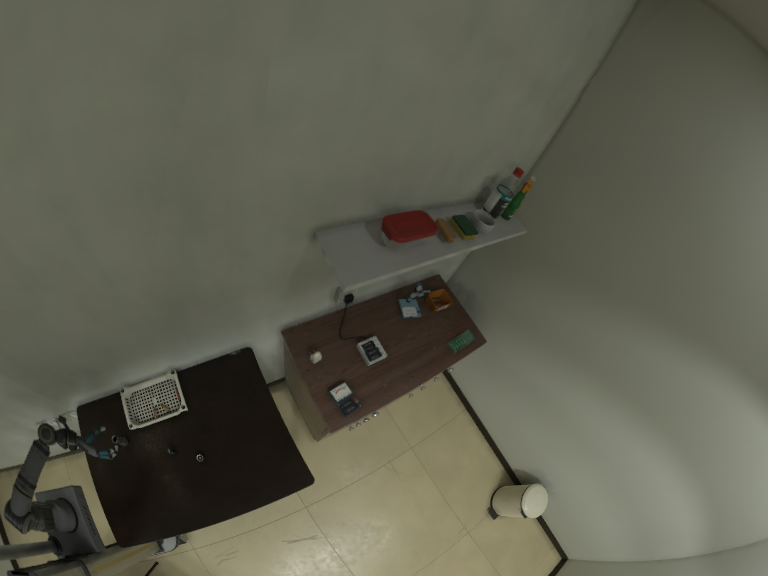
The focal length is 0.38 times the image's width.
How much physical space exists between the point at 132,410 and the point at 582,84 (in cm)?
217.9

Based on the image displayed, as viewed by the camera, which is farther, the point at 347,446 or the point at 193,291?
the point at 347,446

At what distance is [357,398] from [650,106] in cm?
160.7

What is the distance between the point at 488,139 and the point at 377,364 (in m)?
0.95

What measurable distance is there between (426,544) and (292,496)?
3.051 ft

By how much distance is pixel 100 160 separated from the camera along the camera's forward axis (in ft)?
0.92

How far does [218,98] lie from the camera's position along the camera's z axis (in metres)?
0.35

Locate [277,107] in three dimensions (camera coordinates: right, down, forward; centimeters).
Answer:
(-19.0, -32.2, 42.4)

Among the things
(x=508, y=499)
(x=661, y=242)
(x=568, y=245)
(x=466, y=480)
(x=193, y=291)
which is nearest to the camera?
(x=193, y=291)

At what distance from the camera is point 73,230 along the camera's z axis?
316 mm

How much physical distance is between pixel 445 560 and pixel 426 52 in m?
2.48

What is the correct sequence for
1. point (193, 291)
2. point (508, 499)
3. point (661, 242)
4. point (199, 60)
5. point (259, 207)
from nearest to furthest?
1. point (199, 60)
2. point (259, 207)
3. point (193, 291)
4. point (661, 242)
5. point (508, 499)

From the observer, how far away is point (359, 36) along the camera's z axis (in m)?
0.37

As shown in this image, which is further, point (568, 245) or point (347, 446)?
point (347, 446)

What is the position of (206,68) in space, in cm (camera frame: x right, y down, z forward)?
(-27.0, -33.4, 29.1)

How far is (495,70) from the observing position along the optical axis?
56.5cm

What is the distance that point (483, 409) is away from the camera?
1.86 m

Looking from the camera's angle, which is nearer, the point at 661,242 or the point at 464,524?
the point at 661,242

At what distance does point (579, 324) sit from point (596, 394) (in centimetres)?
39.2

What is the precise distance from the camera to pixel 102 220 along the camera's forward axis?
14.03 inches

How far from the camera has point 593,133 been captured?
0.83 meters

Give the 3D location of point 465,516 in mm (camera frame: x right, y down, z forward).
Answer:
(568, 1592, 1523)

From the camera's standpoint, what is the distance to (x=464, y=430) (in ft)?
6.28
